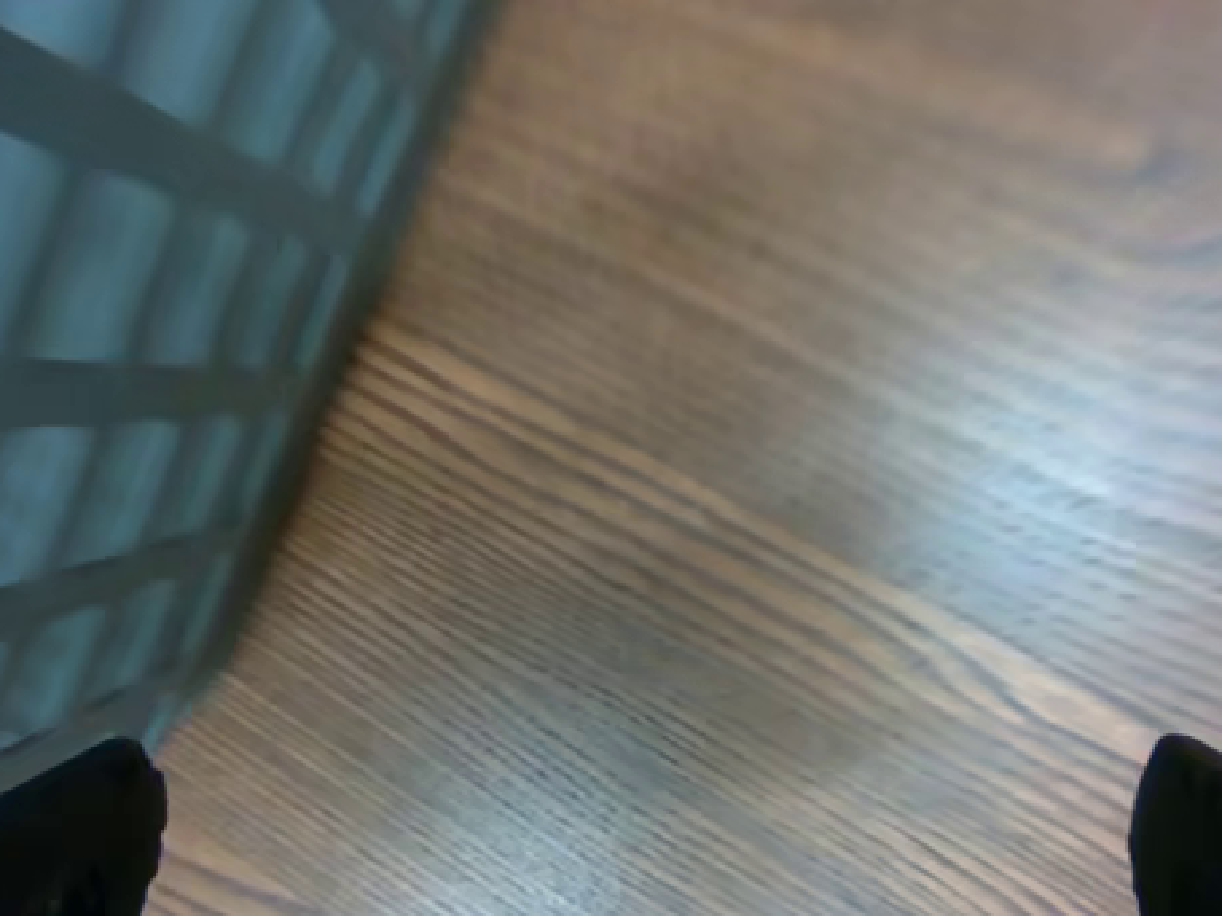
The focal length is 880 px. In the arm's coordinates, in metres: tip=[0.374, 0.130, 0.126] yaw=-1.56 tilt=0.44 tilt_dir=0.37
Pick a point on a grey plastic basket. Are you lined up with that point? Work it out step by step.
Grey plastic basket: at (92, 181)
Going straight down, the gripper lands at: (706, 591)
Offset right in the image ≈ -0.070 m
Offset up in the image ≈ 0.072 m
Image right, in the arm's axes = (cos(yaw), sin(yaw)) = (cos(-1.56), sin(-1.56)) = (0.011, -1.000)
Image up, in the arm's axes = (-sin(yaw), cos(yaw)) = (1.000, 0.011)
Move = offset right * image right + offset up * image up = -0.070 * (0.011, -1.000) + 0.072 * (1.000, 0.011) = (0.071, 0.071) m
Target = tip + move = (0.374, 0.130) + (0.071, 0.071) = (0.445, 0.201) m
Length of the move = sqrt(0.071^2 + 0.071^2) = 0.100 m
Lined up (within 0.02 m)? 0.100 >= 0.02, so no
